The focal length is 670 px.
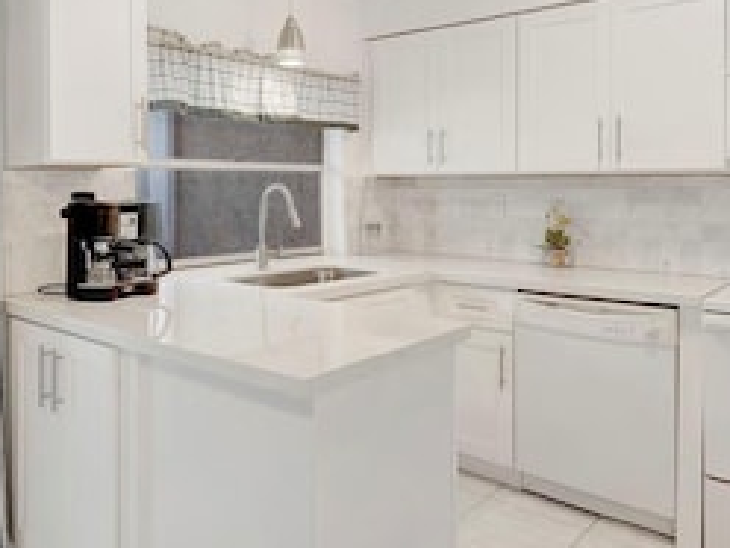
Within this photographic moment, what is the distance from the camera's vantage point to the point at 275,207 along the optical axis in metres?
3.63

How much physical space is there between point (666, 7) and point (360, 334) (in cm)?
212

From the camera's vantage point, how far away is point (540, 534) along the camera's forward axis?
9.23 feet

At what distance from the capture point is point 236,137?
10.9 ft

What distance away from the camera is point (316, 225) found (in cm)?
387

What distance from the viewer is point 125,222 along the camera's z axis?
250 centimetres

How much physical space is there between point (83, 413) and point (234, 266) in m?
1.46

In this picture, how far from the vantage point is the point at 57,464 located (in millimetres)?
2115

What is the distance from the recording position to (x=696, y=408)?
2657mm

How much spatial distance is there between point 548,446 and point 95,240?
203 cm

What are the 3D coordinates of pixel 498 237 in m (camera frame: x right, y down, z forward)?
(0.71, -0.24, 3.75)

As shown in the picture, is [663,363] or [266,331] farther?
[663,363]

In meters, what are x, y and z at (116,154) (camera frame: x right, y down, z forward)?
(-0.92, -0.44, 2.30)

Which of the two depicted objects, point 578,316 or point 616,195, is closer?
point 578,316

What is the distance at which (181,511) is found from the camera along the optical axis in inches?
67.1

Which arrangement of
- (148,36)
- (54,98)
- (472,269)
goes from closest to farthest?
(54,98) → (148,36) → (472,269)

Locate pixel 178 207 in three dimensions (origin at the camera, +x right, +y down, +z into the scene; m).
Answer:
(-0.93, -0.34, 3.14)

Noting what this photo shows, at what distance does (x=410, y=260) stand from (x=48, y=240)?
1905mm

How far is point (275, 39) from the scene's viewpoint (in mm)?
3290

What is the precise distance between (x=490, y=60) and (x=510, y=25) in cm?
20

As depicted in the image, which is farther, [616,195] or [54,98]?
[616,195]

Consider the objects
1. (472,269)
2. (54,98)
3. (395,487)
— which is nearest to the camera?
(395,487)

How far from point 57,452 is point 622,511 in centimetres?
216
